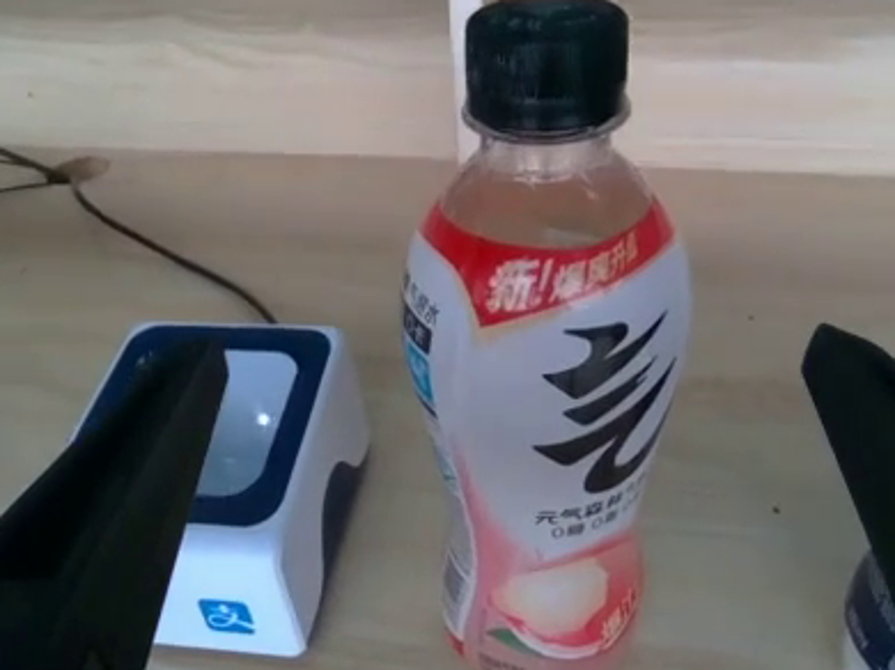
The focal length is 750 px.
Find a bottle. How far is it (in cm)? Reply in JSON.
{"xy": [547, 290], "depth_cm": 13.9}
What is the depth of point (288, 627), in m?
0.249
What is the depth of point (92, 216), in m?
0.533
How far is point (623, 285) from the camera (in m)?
0.141
